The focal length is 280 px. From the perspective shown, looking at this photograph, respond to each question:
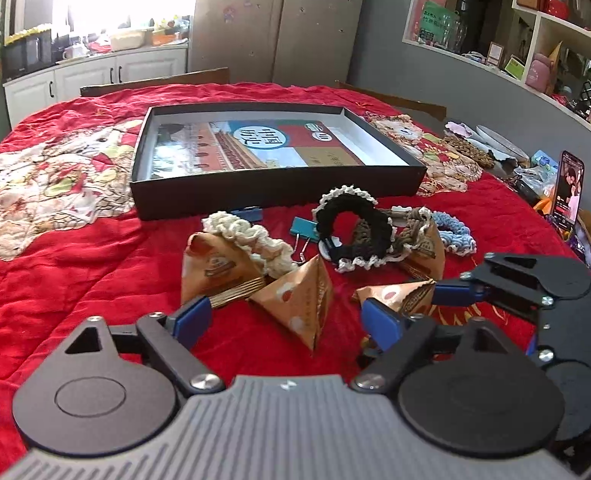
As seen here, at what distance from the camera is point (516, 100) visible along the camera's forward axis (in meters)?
0.69

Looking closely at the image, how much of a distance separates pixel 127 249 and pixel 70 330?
0.08m

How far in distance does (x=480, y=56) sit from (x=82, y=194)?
144.5 cm

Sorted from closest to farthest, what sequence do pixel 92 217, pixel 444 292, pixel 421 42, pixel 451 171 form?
pixel 444 292
pixel 92 217
pixel 451 171
pixel 421 42

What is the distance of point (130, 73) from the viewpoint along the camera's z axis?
51.39 inches

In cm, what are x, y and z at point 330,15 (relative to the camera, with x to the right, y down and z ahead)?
(20.4, -123.5, 119.4)

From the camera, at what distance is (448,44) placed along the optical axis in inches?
37.69

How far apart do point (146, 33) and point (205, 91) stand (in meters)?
1.44

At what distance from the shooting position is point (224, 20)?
105.5cm

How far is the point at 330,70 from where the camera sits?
1.43 meters

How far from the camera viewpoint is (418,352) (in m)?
0.07

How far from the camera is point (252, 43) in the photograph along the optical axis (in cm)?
119.3

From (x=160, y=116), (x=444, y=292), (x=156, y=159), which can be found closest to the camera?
(x=444, y=292)

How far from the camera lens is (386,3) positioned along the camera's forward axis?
109.8 cm

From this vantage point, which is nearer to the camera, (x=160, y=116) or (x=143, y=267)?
(x=143, y=267)

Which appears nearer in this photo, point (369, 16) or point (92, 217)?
point (92, 217)

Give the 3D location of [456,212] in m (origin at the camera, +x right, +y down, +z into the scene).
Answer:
(0.209, -0.034, 0.323)

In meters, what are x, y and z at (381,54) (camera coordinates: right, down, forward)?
(0.481, -1.020, 1.273)

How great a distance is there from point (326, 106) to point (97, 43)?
1.86 meters

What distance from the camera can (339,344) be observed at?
0.17m

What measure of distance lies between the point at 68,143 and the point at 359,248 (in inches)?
17.42

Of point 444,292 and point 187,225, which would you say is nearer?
point 444,292

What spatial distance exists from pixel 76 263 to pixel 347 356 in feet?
0.71
